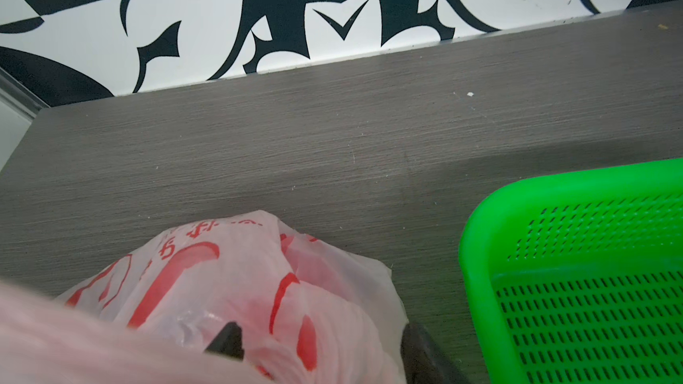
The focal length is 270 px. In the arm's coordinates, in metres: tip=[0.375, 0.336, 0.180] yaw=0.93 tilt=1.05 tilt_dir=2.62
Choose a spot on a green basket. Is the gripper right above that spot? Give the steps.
Green basket: pixel (591, 252)
Where the gripper would land: (368, 352)
Offset right in the image ≈ 0.196 m
Offset up in the image ≈ 0.067 m
Image right, in the arm's axes = (cos(yaw), sin(yaw)) = (cos(0.93), sin(0.93)) = (0.598, 0.802)
Image up, in the arm's axes = (-sin(yaw), cos(yaw)) = (-0.802, 0.598)
Move = offset right × image right + offset up × image up = 0.196 × (0.598, 0.802) + 0.067 × (-0.802, 0.598) = (0.063, 0.197) m
New position = tip + move = (0.375, 0.336) + (0.063, 0.197) = (0.438, 0.533) m
Distance to move = √(0.063² + 0.197²) = 0.207 m
Lined up (within 0.02 m)? 0.207 ≥ 0.02, so no
